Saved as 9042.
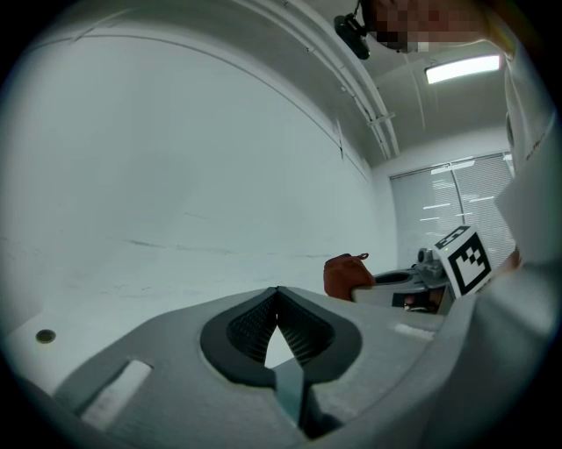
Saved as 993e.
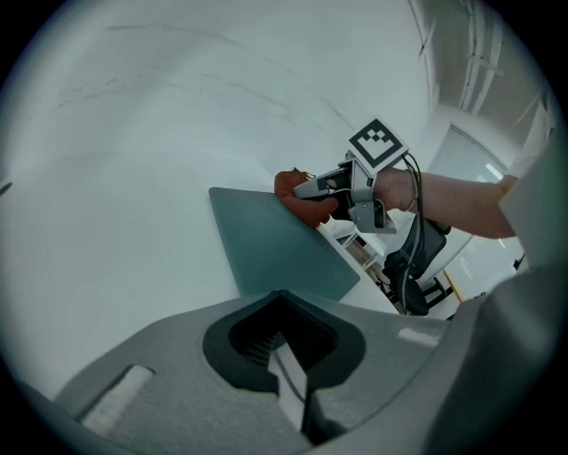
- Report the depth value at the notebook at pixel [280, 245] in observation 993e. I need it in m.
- The depth is 0.156 metres.
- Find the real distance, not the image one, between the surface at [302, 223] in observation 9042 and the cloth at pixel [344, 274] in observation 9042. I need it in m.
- ~0.541 metres
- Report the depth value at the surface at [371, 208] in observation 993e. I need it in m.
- 0.173 metres, roughly.
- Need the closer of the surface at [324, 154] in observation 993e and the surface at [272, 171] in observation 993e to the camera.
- The surface at [272, 171] in observation 993e is the nearer one.
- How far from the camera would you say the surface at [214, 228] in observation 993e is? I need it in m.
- Somewhere near 0.151 metres.
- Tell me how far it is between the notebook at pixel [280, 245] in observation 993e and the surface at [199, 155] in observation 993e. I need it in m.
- My estimate is 0.323 metres.
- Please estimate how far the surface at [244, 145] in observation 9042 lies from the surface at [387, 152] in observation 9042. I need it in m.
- About 2.526 metres, straight-line.
